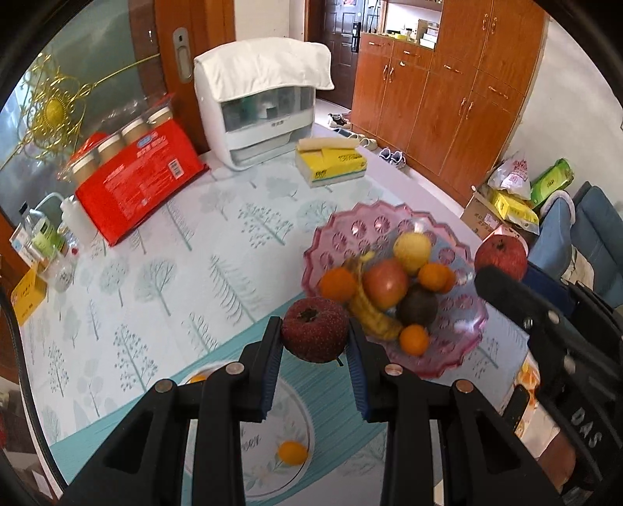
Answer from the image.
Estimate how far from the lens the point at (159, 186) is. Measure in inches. Looks like 16.5 in.
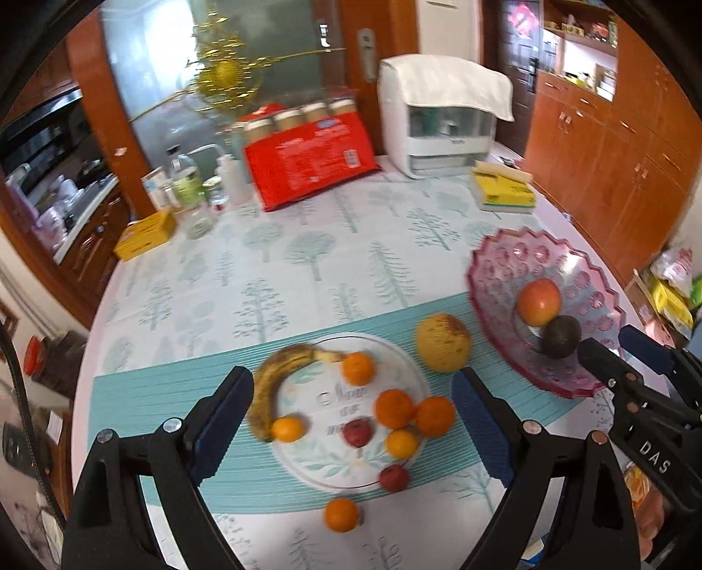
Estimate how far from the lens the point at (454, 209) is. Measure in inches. Looks like 19.9 in.
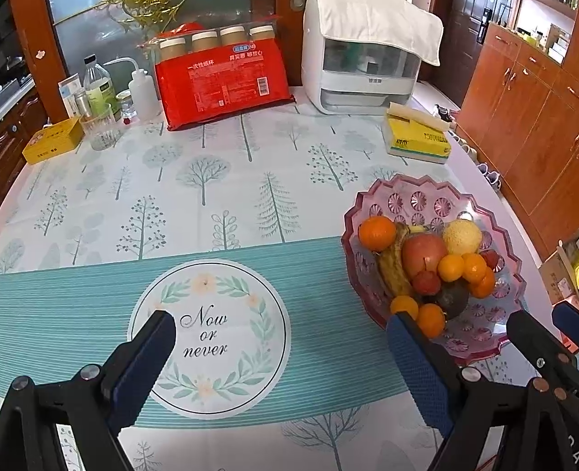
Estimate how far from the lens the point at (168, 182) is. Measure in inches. Looks like 17.9 in.
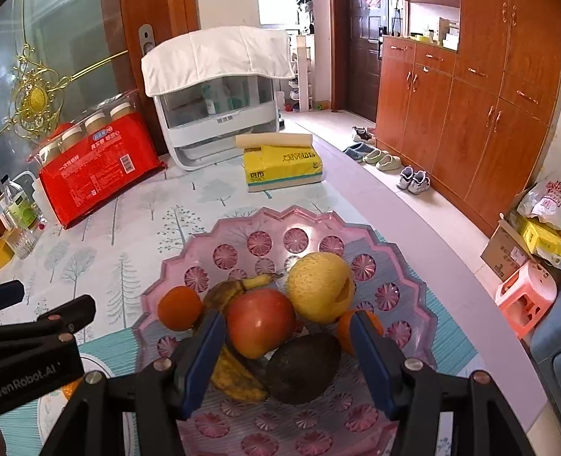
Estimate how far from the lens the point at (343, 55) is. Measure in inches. Looks like 99.0 in.
